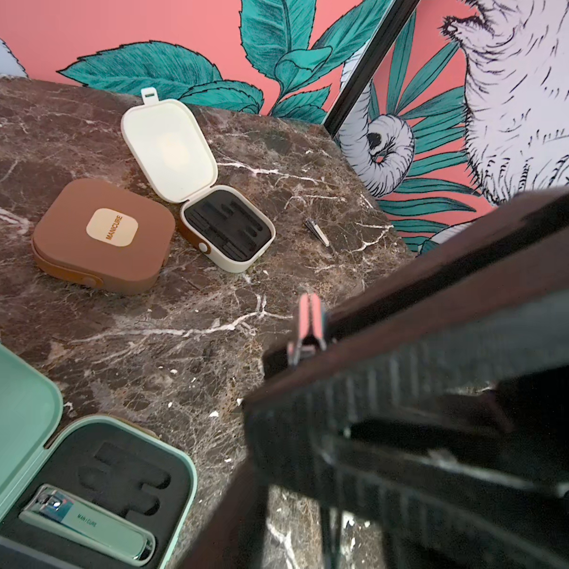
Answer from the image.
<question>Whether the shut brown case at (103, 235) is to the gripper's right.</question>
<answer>no</answer>
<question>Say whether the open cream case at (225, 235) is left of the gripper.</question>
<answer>yes</answer>
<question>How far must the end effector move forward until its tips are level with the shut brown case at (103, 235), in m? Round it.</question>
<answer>0.23 m</answer>
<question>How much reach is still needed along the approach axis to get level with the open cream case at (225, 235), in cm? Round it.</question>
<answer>33 cm</answer>
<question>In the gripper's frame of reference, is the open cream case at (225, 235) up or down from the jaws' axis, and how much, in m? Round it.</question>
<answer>0.06 m down</answer>
